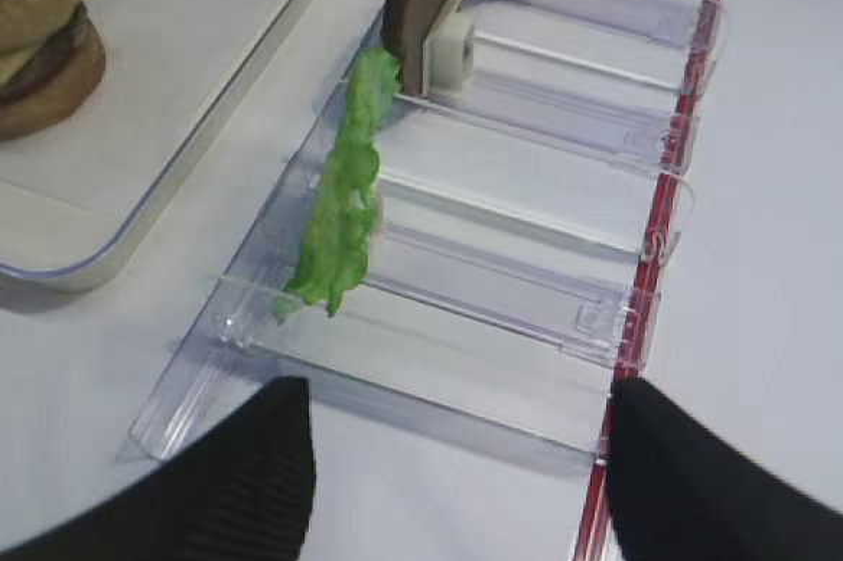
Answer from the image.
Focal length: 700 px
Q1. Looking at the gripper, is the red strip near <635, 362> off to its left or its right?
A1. Right.

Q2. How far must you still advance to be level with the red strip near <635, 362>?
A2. ~16.7 centimetres.

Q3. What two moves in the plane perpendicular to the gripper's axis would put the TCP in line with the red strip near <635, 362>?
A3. Right: 7.6 centimetres, then down: 8.4 centimetres.

